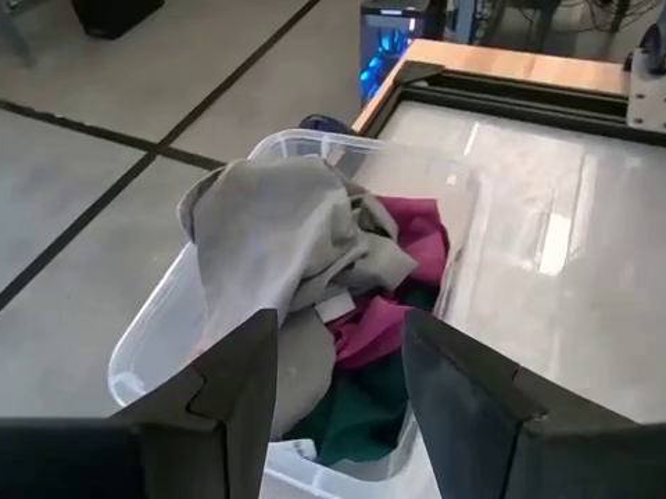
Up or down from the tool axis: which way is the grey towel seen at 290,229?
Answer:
Down
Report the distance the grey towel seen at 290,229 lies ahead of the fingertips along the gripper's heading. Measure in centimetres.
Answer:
19.0 centimetres
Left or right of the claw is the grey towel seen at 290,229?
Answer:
Left
